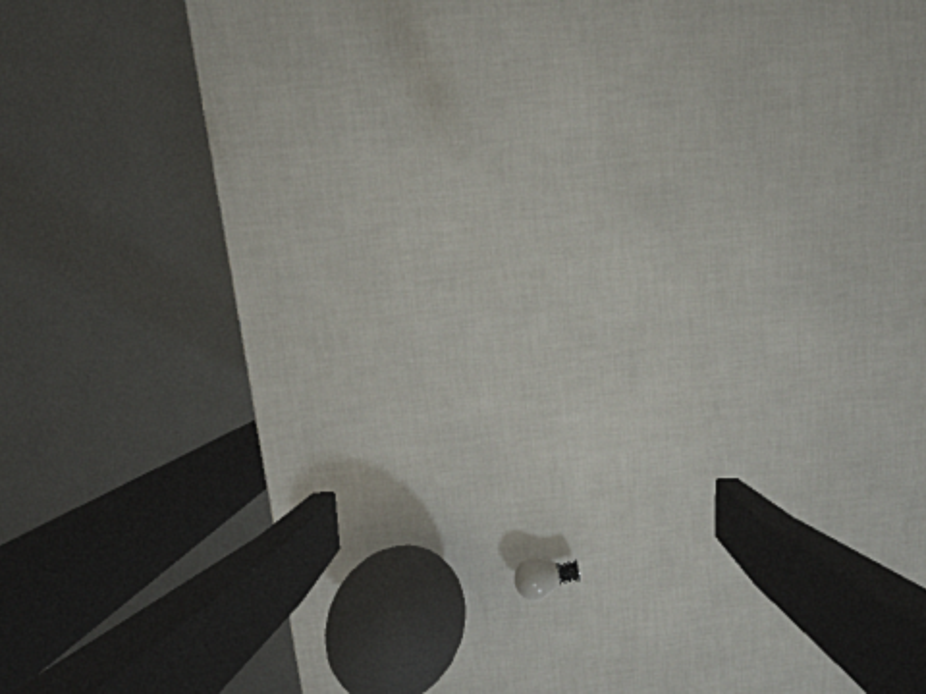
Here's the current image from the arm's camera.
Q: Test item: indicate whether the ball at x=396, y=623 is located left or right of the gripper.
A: Left.
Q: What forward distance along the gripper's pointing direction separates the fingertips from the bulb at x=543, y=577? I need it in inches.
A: 4.4 inches.
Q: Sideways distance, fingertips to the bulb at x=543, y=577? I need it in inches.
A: Right by 0.4 inches.
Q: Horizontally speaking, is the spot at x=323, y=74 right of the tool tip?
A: No.
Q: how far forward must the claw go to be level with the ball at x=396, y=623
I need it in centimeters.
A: 6.9 centimeters.
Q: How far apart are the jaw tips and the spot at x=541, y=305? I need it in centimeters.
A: 14.2 centimeters.
